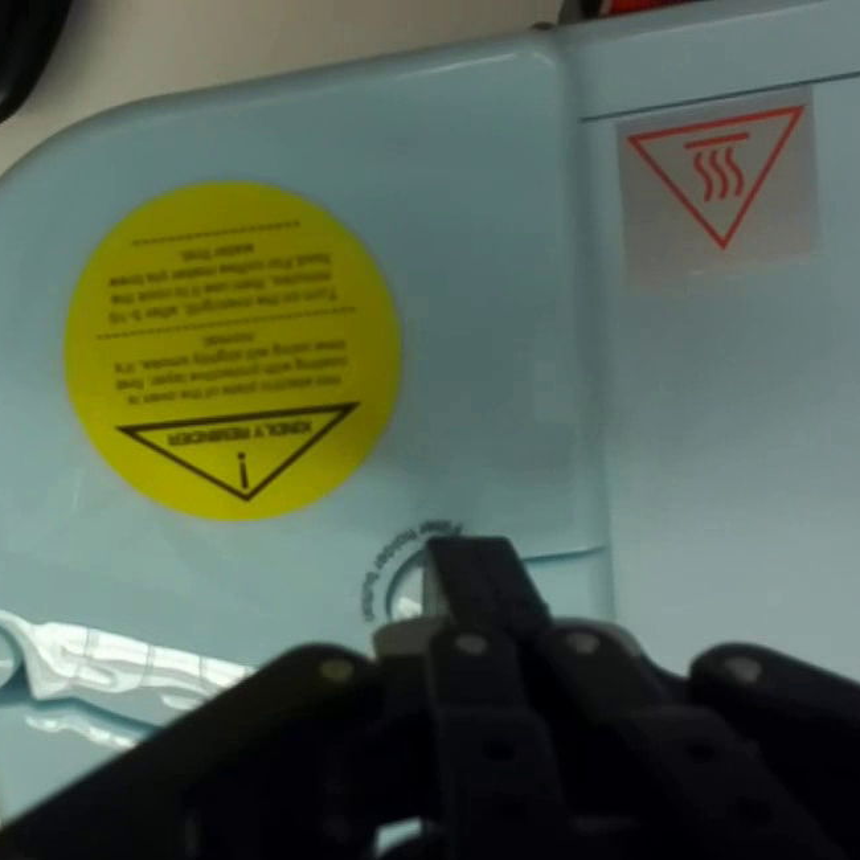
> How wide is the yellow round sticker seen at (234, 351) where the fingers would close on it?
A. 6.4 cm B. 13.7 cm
A.
